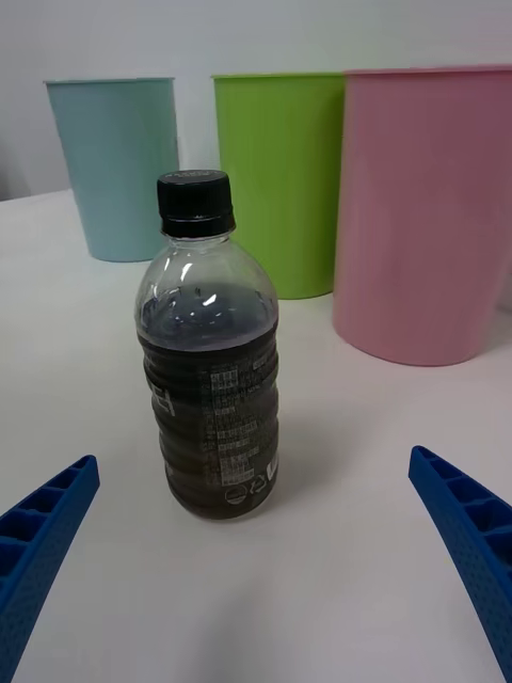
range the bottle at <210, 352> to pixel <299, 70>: 0.489 metres
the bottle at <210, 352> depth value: 0.178 metres
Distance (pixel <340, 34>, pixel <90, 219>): 0.382 metres
